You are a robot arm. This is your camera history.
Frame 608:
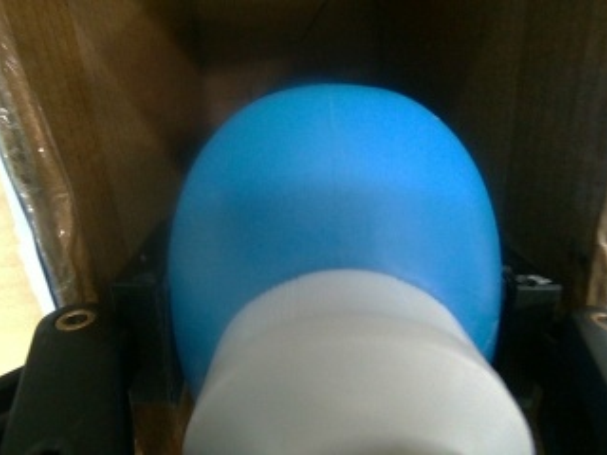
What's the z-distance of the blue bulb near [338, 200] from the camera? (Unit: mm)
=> 69
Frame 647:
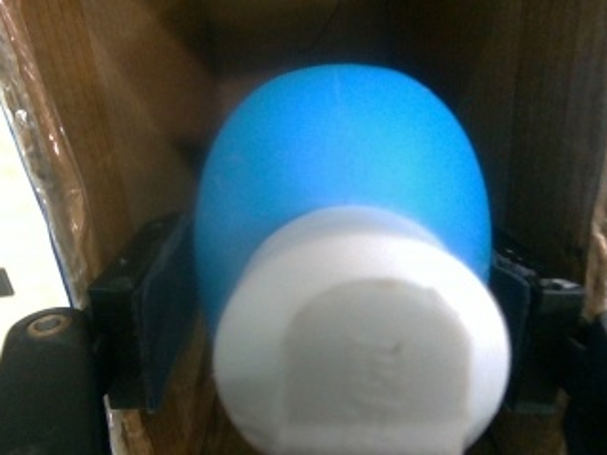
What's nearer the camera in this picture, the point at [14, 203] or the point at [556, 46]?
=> point at [556, 46]
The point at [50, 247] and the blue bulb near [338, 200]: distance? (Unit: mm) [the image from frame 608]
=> 46
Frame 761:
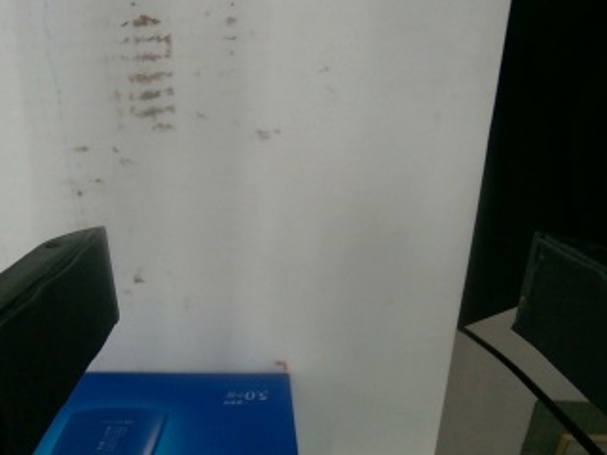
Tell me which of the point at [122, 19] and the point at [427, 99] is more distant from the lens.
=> point at [427, 99]
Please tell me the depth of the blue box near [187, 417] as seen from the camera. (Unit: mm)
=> 285
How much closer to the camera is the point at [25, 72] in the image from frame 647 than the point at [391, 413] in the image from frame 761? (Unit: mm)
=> 319
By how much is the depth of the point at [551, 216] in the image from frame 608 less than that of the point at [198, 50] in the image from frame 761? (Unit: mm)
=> 190
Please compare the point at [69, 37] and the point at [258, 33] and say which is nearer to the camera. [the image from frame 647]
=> point at [69, 37]
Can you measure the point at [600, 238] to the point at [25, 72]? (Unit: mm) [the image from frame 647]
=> 85
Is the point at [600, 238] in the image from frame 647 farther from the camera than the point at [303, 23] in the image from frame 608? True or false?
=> False.
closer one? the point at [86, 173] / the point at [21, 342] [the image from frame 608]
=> point at [86, 173]
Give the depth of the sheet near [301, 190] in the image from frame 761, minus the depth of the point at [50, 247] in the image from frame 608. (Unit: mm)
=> 241
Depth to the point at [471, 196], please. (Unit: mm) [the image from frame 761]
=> 318
